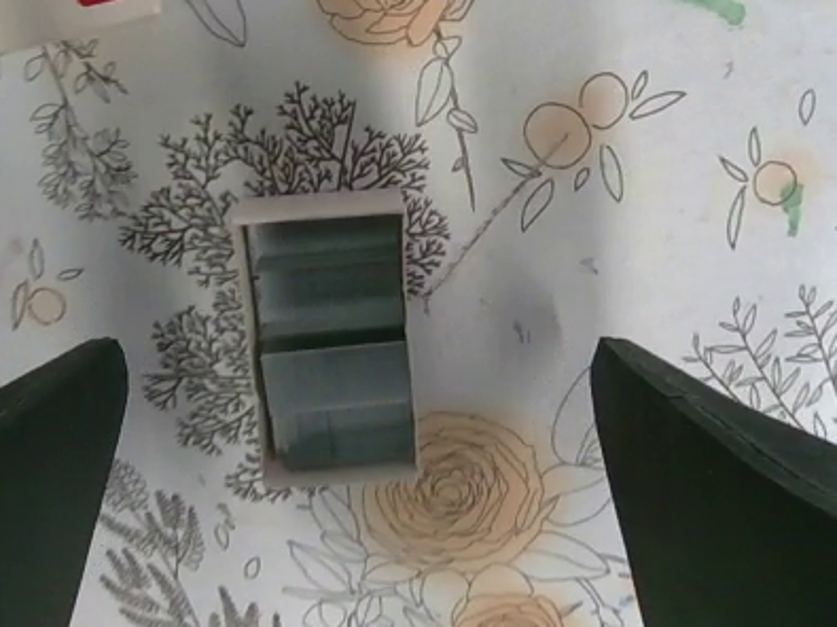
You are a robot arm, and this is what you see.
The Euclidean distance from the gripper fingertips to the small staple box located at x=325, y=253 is 20 millimetres.
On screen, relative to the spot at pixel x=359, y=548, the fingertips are higher.
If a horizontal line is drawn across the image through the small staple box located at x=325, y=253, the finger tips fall below it.
